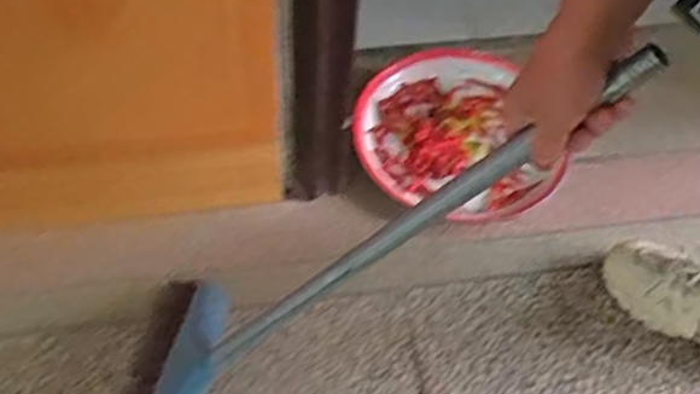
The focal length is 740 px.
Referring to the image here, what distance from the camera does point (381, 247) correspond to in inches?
24.51

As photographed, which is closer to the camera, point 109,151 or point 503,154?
point 503,154

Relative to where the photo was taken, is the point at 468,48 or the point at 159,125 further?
the point at 468,48

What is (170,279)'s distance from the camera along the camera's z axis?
3.479 ft

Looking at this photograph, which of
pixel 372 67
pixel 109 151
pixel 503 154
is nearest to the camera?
pixel 503 154

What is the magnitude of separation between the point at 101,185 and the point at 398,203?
0.435 meters

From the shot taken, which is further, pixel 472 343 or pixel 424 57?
pixel 424 57

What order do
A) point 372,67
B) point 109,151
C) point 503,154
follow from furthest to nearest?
point 372,67 → point 109,151 → point 503,154

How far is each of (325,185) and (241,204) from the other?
132 millimetres

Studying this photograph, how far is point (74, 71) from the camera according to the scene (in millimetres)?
851

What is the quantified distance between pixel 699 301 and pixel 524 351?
0.761 feet

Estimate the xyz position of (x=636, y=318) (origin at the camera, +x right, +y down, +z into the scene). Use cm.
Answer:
(40.2, 17.0, 104.4)

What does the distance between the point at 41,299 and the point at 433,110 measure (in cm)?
67.2

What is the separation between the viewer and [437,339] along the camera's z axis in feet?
3.316

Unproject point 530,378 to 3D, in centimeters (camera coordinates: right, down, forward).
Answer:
(24.1, 24.3, 99.2)

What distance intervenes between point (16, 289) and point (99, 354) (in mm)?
163

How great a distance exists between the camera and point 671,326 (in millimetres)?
1009

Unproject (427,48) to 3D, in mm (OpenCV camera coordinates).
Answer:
(136, -258, 1293)

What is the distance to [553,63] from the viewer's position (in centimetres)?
48.2

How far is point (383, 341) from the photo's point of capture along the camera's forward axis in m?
1.009

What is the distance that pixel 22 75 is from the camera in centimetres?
81.9

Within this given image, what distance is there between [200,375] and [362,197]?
398 millimetres

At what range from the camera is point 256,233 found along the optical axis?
3.635 feet
